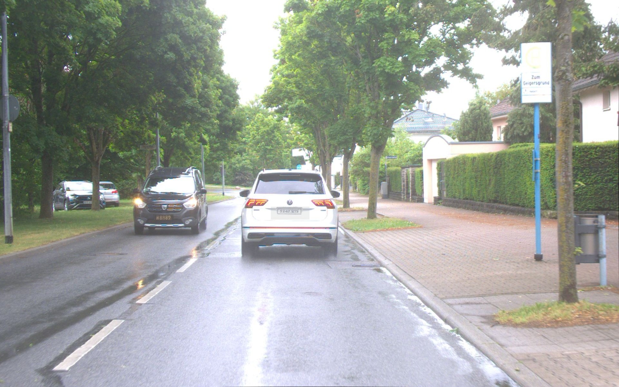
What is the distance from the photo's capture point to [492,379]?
8.20 m

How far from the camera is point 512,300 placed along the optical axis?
12860mm

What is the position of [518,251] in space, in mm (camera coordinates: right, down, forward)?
(3687, 1067, 19332)

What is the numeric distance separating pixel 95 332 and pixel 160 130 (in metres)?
43.1

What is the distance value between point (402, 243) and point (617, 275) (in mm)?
10239

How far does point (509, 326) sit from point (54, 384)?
4.93 metres

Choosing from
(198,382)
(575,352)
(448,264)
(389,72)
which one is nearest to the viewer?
(198,382)

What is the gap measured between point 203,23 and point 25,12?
8.79 metres

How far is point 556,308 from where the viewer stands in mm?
11099

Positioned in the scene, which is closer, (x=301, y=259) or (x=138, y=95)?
(x=301, y=259)

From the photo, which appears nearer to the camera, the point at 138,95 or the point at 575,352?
the point at 575,352

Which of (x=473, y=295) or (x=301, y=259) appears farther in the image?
(x=301, y=259)

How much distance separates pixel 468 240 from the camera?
2304 centimetres

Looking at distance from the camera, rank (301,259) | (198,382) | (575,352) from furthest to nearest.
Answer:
(301,259) > (575,352) > (198,382)

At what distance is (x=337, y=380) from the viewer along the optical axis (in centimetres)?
814

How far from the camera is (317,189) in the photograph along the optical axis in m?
19.6

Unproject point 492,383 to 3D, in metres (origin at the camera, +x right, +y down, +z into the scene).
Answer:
(1.35, 1.41, 8.09)

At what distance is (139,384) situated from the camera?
782 centimetres

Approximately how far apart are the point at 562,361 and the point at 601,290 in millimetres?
4563

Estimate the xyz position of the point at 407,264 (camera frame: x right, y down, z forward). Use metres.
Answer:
(1.65, 1.23, 18.18)

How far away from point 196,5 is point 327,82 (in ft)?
50.6

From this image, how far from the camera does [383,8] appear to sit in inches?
1296

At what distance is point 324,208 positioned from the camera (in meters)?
19.6
